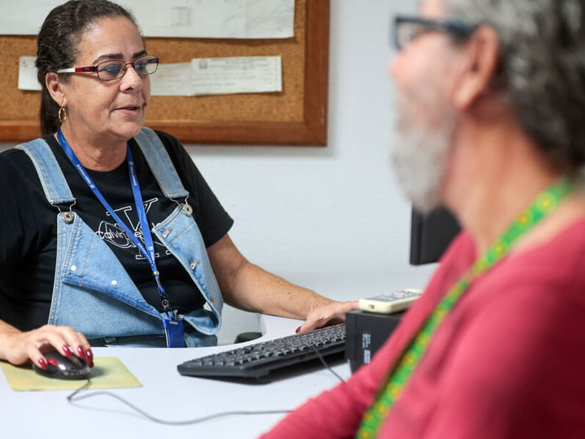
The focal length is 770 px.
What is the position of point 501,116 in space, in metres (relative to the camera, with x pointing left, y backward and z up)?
(-0.16, -0.60, 0.08)

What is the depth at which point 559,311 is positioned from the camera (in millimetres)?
513

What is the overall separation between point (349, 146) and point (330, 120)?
0.34 feet

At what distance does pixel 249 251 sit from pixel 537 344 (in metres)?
1.86

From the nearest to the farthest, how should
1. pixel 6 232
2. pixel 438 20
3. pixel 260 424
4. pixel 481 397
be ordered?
pixel 481 397 < pixel 438 20 < pixel 260 424 < pixel 6 232

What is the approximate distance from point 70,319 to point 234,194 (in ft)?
2.87

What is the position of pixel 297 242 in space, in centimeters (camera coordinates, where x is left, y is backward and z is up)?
(-2, -238, -7)

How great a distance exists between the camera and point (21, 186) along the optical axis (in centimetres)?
158

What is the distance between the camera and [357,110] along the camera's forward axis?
236 centimetres

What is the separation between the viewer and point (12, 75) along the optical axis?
219 cm

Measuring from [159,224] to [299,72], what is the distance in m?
0.81

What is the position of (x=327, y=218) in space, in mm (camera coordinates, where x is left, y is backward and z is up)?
(-108, -2387, 3)

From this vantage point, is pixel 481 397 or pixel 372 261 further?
pixel 372 261

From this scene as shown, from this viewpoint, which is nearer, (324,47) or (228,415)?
(228,415)

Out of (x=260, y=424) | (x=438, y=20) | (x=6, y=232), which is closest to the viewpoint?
(x=438, y=20)

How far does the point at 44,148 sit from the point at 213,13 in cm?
78

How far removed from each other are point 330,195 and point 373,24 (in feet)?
1.76

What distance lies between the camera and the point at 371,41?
2.33 meters

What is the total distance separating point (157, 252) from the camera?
1.65 meters

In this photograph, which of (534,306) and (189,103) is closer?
(534,306)

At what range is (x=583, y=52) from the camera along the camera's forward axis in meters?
0.55

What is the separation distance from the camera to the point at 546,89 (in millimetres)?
564

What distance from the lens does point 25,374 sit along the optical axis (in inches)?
48.2
